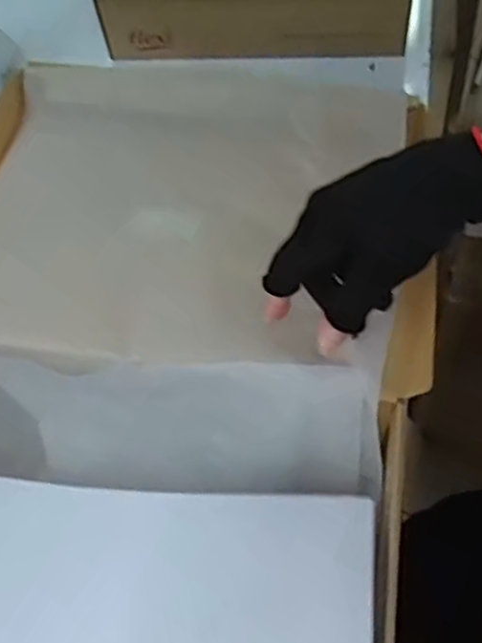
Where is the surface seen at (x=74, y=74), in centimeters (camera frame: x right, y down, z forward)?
(-14.6, -21.6, 60.3)

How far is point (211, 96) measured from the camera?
1.884 feet

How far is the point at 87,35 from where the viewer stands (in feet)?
2.800

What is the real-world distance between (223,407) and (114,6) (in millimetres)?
499

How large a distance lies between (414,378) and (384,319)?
0.040 meters

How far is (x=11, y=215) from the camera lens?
54.7 centimetres

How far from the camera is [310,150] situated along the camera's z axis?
1.790 feet

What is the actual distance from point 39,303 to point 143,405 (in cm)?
10.3

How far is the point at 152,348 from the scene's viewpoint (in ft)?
1.570

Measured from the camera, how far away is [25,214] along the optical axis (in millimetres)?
546

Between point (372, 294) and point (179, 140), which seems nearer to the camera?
point (372, 294)

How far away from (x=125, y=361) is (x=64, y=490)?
0.086 m

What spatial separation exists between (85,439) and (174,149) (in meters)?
0.229

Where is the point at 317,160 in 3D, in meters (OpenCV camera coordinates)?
(0.060, -0.125, 0.543)

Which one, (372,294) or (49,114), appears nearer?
(372,294)

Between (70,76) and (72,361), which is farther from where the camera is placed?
(70,76)

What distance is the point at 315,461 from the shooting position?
0.490 metres

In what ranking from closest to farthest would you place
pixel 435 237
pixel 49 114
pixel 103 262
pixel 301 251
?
1. pixel 435 237
2. pixel 301 251
3. pixel 103 262
4. pixel 49 114

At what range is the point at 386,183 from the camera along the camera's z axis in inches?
15.89

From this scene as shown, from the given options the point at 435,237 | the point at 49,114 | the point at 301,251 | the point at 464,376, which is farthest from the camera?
the point at 464,376

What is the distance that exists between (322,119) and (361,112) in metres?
0.035

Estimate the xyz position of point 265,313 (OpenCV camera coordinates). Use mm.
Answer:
(17, -6, 488)

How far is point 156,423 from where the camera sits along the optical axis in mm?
511
